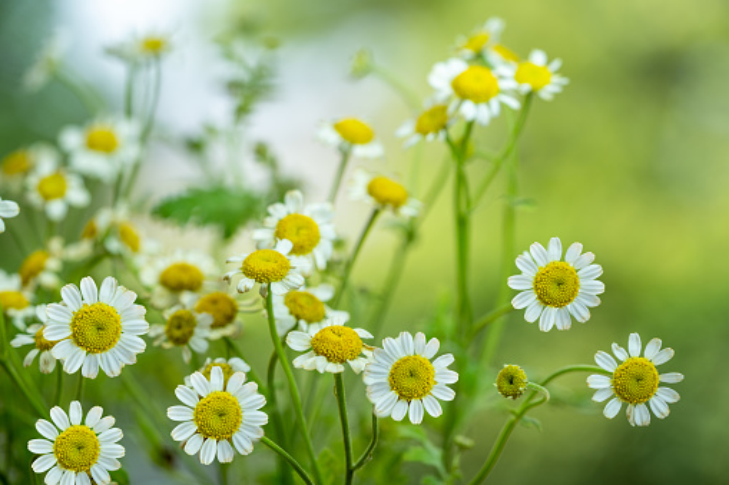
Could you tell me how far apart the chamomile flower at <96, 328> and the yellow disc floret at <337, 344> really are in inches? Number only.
1.8
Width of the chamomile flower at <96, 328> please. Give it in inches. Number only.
0.8
